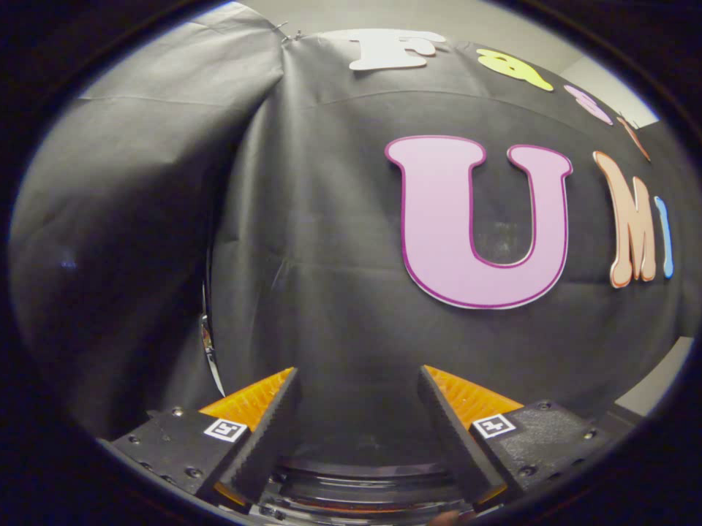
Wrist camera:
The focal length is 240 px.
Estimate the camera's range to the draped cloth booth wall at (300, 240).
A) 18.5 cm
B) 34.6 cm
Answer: B)
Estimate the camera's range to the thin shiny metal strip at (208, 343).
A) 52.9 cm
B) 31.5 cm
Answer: B)
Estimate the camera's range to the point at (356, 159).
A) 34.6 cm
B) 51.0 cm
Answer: A)
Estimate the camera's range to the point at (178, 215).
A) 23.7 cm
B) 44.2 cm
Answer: A)
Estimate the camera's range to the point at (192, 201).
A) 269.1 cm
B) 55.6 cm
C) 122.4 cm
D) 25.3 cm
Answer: D)
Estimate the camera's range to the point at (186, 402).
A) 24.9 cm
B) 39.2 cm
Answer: A)
